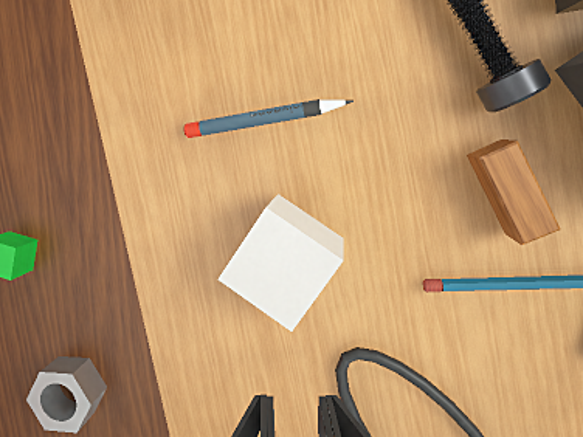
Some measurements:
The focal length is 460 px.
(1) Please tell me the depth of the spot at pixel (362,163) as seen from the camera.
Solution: Approx. 0.261 metres.
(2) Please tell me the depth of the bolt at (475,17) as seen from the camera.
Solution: Approx. 0.222 metres.
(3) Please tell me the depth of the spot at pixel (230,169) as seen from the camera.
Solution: Approx. 0.270 metres.
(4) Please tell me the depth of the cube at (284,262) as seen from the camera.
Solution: Approx. 0.230 metres.
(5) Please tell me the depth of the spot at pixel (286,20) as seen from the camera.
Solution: Approx. 0.250 metres.
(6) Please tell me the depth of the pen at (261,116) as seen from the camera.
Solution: Approx. 0.253 metres.
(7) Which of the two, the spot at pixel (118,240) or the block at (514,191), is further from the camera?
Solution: The spot at pixel (118,240).
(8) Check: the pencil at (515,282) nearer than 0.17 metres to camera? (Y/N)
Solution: N.
